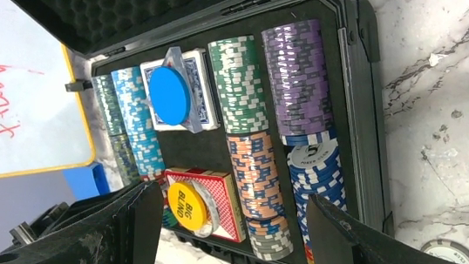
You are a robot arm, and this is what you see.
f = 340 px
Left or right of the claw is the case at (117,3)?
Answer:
left
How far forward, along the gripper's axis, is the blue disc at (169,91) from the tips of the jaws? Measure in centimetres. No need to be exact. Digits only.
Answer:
14
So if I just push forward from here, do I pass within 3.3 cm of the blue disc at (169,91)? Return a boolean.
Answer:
false
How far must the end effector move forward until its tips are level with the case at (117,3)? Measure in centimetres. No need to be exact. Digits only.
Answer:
24
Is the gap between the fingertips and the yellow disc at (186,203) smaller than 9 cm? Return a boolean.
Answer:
false
